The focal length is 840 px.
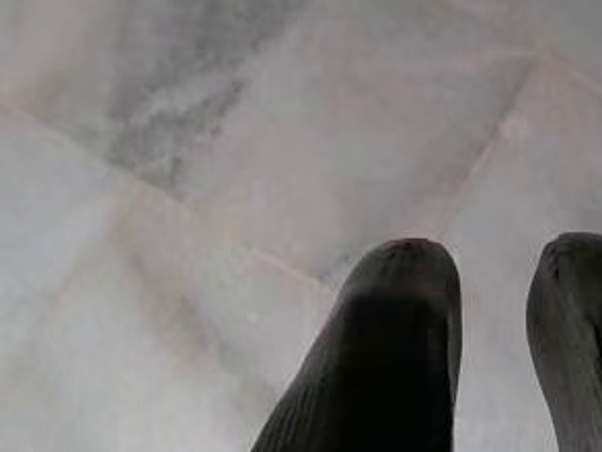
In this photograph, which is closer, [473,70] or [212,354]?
[473,70]

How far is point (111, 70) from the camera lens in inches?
30.00

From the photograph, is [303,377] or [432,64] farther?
[432,64]

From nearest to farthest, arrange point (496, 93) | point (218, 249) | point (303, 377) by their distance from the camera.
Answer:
point (303, 377) < point (496, 93) < point (218, 249)

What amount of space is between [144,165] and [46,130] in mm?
103

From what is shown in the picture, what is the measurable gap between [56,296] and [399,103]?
14.13 inches

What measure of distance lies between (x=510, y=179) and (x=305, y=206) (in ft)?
0.566

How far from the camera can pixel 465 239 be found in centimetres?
65.7

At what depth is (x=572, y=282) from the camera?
0.079 metres

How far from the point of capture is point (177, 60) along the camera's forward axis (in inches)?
29.08

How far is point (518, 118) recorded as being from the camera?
0.638 meters

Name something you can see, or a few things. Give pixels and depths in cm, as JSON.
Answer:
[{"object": "tiled floor", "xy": [81, 128], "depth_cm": 77.6}]

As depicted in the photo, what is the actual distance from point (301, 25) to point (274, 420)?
2.134 feet

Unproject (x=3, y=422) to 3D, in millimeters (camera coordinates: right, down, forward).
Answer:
(-269, 180, 822)

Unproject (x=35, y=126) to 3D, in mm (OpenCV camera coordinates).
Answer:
(-234, -90, 793)

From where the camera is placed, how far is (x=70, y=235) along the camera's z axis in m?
0.785

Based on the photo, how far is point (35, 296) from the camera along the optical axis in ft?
2.629

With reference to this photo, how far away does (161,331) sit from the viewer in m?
0.759
